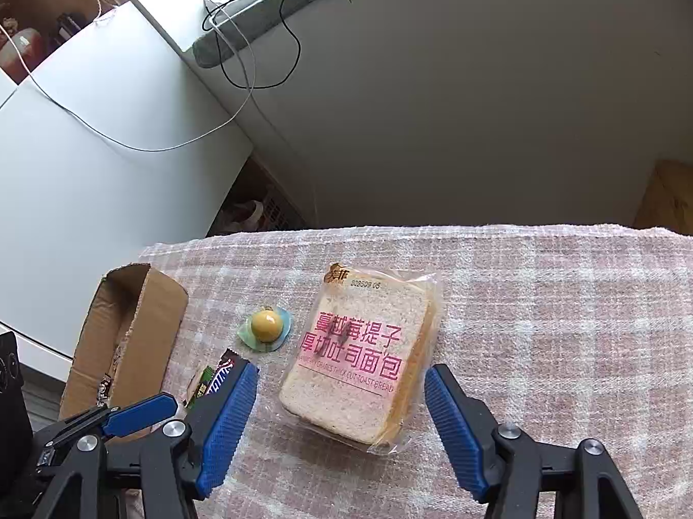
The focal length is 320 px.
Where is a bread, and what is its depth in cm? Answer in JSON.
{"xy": [347, 384], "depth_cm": 18.0}
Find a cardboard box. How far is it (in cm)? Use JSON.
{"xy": [125, 354], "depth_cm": 25.1}
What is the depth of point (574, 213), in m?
0.586
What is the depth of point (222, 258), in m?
0.346
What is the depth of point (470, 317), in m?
0.201
